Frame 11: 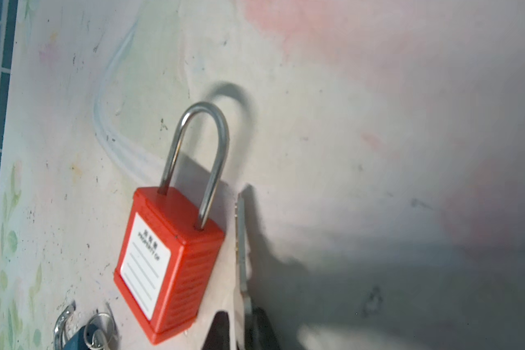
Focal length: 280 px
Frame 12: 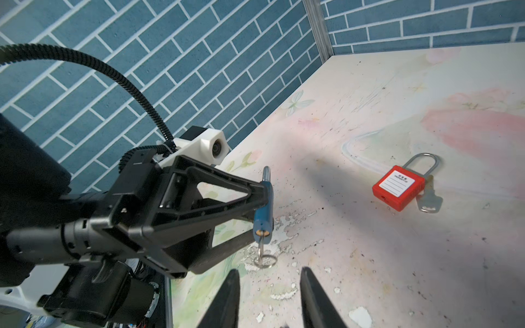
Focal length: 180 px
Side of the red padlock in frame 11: left.
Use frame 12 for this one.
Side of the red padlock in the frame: right.
